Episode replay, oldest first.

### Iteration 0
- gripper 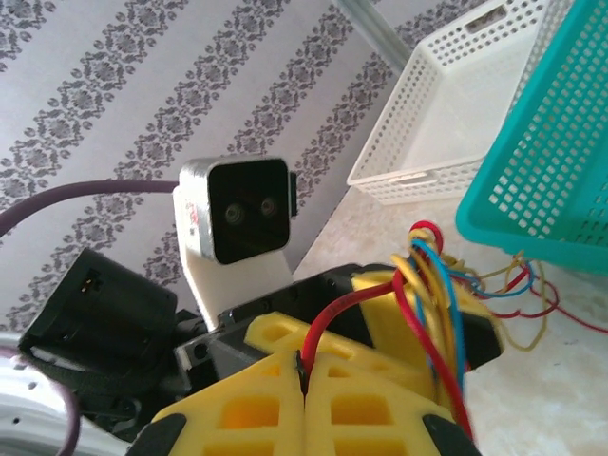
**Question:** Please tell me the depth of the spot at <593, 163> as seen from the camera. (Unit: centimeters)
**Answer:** 37.3 centimeters

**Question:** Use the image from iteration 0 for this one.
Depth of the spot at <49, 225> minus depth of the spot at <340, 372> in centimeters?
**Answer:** 53.8 centimeters

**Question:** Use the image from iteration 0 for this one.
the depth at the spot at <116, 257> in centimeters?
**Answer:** 67.0 centimeters


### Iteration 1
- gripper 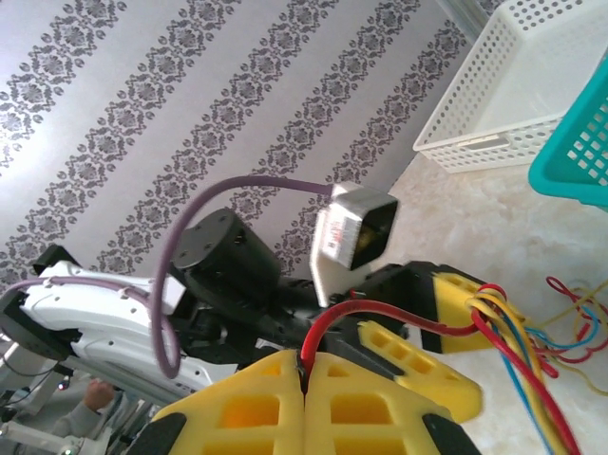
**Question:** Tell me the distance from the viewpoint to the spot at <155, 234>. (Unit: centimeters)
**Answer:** 72.1 centimeters

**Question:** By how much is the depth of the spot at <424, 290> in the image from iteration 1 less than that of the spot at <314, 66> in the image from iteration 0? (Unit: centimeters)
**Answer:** 50.7 centimeters

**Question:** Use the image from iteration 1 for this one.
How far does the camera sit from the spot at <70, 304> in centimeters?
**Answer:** 37.3 centimeters


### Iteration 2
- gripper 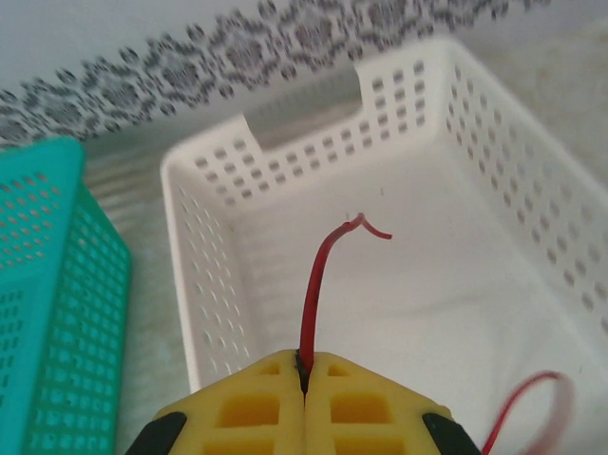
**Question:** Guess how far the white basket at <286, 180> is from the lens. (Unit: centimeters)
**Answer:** 29.6 centimeters


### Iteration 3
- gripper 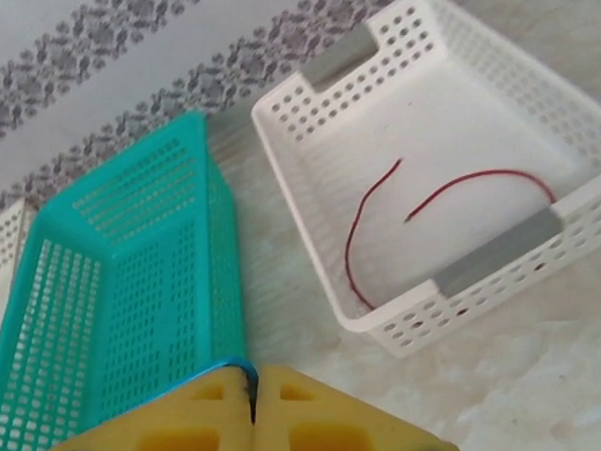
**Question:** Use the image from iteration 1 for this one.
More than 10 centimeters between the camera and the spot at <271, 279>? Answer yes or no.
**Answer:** yes

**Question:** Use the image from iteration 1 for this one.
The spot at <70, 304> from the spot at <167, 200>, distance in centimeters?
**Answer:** 36.7 centimeters

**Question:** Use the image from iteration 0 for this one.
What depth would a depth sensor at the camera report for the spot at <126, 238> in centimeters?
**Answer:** 67.2 centimeters

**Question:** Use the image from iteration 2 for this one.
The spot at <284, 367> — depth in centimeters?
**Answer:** 8.1 centimeters

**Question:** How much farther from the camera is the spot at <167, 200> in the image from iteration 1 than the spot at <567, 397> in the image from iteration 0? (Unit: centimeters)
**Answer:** 42.2 centimeters

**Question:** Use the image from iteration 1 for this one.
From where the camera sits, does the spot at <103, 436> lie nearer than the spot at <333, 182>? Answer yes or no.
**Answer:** no

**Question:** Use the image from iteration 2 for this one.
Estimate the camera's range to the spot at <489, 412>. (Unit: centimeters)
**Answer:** 20.5 centimeters

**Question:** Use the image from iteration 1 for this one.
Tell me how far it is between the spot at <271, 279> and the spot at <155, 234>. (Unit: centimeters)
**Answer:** 52.0 centimeters

